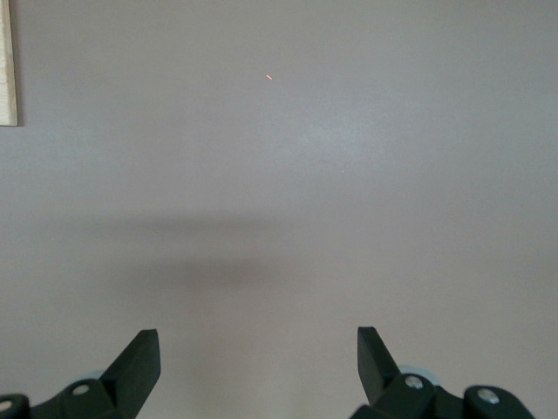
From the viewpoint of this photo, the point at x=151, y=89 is 54.6 centimeters away.
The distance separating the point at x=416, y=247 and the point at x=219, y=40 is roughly 47.3 centimeters.
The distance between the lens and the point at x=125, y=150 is 55.8 centimeters.
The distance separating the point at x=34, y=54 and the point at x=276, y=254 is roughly 51.0 centimeters.
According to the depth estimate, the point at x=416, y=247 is 57.8 centimeters from the camera.
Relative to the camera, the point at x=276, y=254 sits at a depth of 58.0 centimeters.
